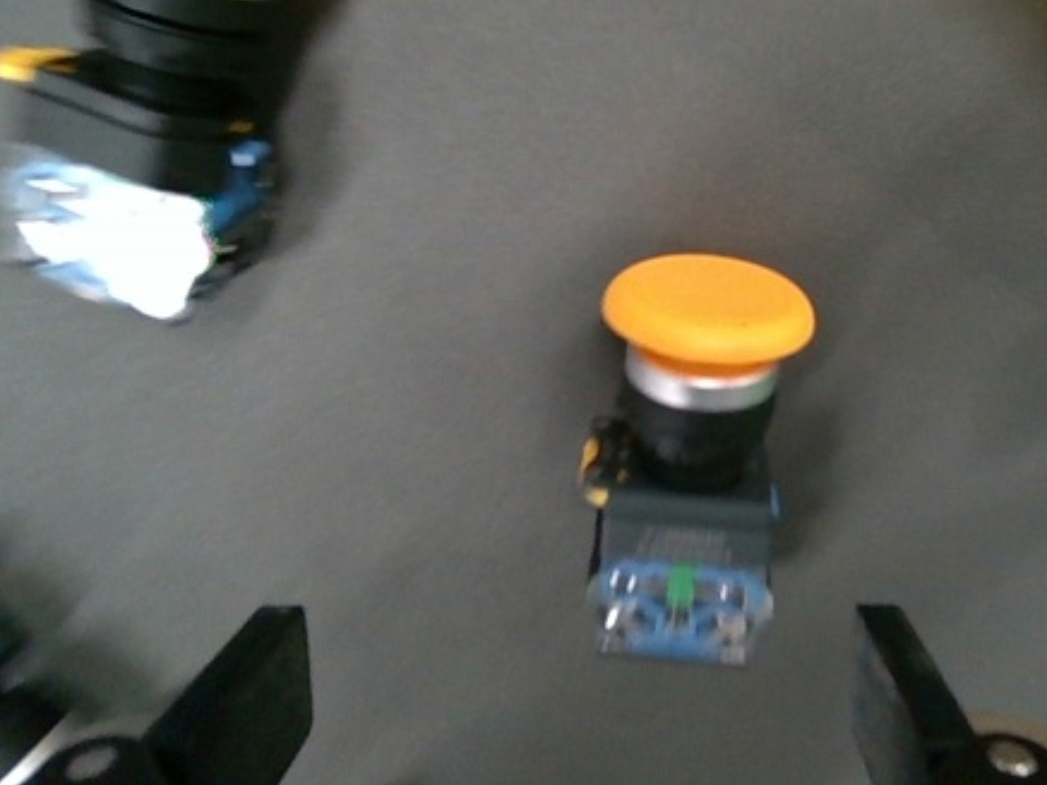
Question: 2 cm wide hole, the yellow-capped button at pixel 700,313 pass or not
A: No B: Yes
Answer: A

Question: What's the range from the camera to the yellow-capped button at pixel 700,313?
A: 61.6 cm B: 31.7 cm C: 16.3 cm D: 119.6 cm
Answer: C

